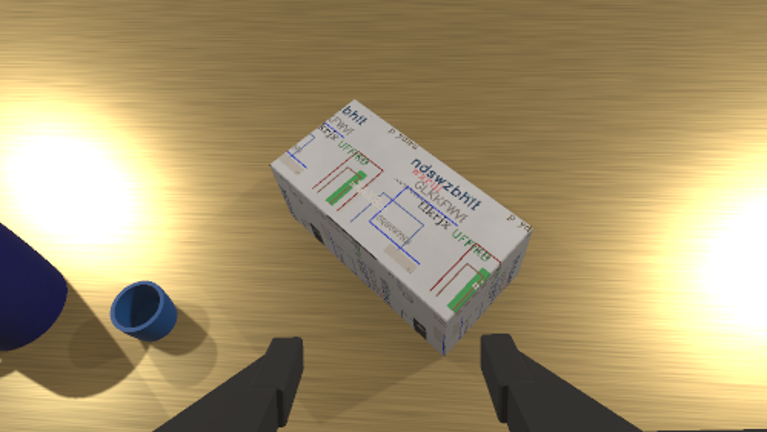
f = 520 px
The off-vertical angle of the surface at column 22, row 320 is 3 deg.
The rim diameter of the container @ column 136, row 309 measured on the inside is 1.2 inches.
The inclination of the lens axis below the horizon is 60 deg.
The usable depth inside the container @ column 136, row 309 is 1.0 inches.
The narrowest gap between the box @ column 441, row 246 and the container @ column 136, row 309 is 4.1 inches.
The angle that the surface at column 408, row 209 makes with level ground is 0 deg.
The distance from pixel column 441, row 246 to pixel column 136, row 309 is 8.9 inches.
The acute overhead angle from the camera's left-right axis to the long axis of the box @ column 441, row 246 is 45 deg.
